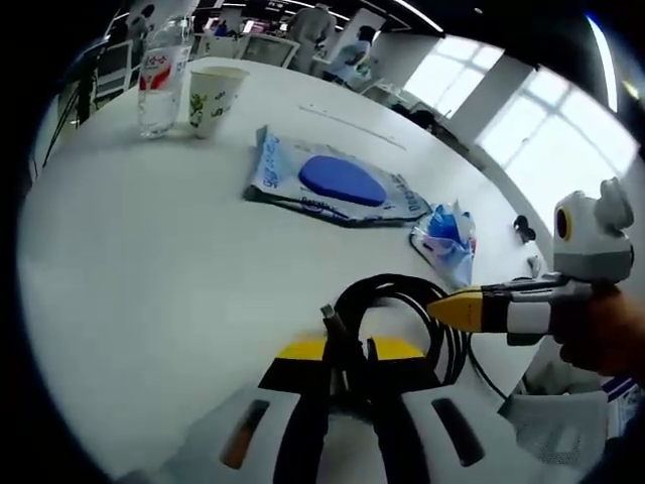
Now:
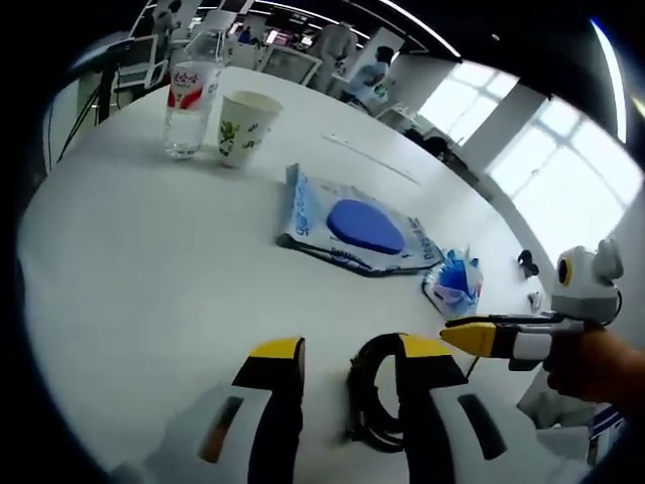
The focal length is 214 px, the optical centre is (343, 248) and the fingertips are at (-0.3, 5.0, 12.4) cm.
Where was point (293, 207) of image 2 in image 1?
[260, 162]
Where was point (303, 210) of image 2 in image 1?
[273, 166]
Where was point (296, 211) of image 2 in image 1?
[264, 166]
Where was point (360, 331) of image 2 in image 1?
[337, 280]
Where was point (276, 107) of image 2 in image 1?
[243, 74]
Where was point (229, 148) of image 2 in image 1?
[198, 119]
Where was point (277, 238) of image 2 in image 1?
[245, 192]
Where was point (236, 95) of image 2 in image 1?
[204, 69]
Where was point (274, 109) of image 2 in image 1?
[240, 76]
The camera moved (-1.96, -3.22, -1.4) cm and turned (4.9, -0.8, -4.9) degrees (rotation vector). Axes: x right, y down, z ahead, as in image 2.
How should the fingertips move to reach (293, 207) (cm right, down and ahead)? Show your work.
Match in image 1: (260, 162)
Lens distortion: too large to triangulate
Depth by eye ≈ 20.8 cm
Right of the camera ≈ -5.0 cm
Down from the camera ≈ -4.2 cm
Offset = (right, down, depth) − fingertips = (-5.0, -4.2, 20.8) − (-0.3, 5.0, 12.4) = (-4.7, -9.2, 8.4) cm
Between the fingers? no
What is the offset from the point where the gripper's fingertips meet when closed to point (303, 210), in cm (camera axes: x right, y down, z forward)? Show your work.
Match in image 1: (273, 166)
Lens distortion: too large to triangulate
Depth by eye ≈ 22.2 cm
Right of the camera ≈ -4.2 cm
Down from the camera ≈ -4.1 cm
Offset = (right, down, depth) − fingertips = (-4.2, -4.1, 22.2) − (-0.3, 5.0, 12.4) = (-3.9, -9.1, 9.8) cm
Between the fingers? no
